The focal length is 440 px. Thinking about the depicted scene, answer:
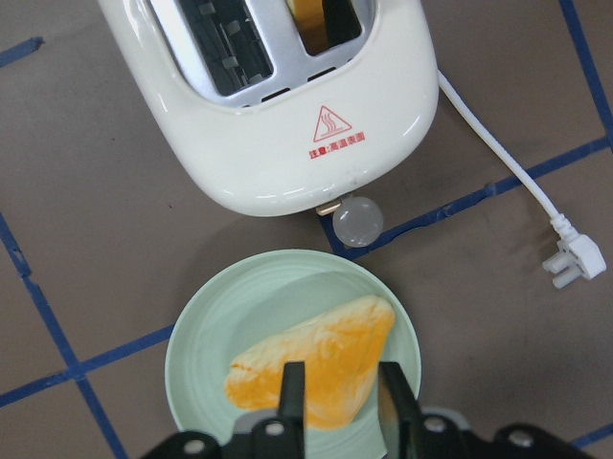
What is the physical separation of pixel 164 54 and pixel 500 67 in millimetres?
266

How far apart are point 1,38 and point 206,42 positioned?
231 mm

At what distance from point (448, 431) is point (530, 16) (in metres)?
0.341

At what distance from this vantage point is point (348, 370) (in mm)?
321

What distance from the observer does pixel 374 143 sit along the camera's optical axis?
194 mm

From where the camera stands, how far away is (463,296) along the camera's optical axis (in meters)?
0.364

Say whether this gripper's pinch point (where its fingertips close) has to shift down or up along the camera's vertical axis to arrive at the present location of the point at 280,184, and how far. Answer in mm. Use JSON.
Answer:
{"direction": "up", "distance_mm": 79}

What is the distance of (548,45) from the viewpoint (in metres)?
0.343

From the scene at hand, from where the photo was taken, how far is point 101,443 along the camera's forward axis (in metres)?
0.370

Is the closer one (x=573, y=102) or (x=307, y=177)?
(x=307, y=177)

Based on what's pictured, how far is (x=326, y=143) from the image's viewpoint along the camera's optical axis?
0.631 feet

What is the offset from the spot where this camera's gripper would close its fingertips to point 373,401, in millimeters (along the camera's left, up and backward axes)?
(-40, -84, -206)

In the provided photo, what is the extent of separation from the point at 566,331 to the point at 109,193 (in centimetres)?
39.0

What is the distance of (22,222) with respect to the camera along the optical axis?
0.347m

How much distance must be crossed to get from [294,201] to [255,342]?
19.4cm

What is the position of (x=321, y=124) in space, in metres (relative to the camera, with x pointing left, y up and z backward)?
(-0.004, 0.044, -0.192)

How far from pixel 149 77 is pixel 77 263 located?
22.1 cm

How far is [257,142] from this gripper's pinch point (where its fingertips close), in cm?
10.8

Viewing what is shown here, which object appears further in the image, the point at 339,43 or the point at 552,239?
the point at 552,239

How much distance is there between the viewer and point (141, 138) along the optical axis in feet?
1.124

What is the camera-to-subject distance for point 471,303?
36.5 centimetres

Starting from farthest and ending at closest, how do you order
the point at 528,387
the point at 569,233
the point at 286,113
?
the point at 528,387 → the point at 569,233 → the point at 286,113

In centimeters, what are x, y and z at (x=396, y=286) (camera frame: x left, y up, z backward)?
(-6.9, -4.9, -36.3)

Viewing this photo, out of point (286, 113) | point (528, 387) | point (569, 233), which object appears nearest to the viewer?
point (286, 113)

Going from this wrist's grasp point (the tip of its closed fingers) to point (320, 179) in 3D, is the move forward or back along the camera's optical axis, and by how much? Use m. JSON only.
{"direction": "forward", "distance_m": 0.037}

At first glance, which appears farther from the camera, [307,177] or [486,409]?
[486,409]

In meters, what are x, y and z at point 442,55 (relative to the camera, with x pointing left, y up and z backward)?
(-0.100, 0.132, -0.341)
